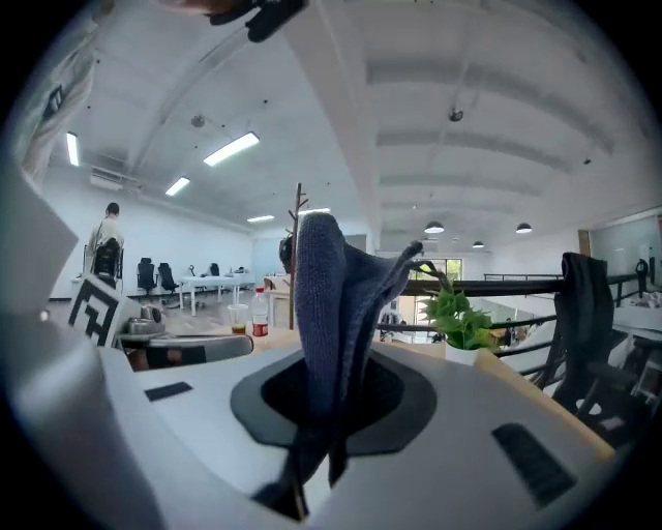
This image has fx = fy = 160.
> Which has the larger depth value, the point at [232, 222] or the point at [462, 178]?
point at [232, 222]
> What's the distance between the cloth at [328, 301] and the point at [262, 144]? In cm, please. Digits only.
386
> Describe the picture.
A fisheye view of a bright, white-walled office shows a blue-grey cloth held up above a light-coloured surface, with a potted plant, a drink bottle, desks and chairs around it.
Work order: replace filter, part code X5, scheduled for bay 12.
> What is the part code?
The part code is X5.
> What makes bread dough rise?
Yeast
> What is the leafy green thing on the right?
A potted plant
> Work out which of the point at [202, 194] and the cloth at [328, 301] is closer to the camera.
cloth at [328, 301]
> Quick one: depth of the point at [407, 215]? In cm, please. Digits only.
518
